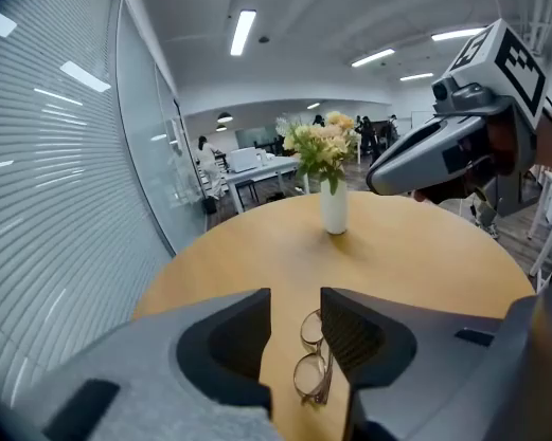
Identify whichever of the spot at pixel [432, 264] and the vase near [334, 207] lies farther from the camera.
the vase near [334, 207]
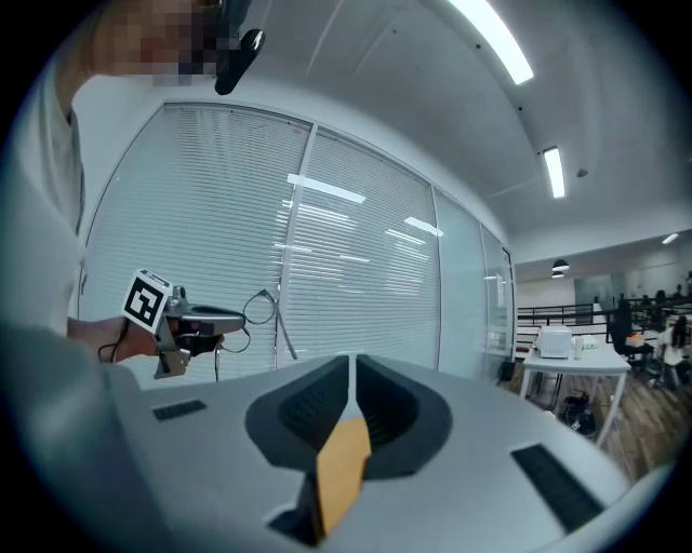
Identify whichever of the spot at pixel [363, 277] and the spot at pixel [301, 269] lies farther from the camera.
the spot at pixel [363, 277]
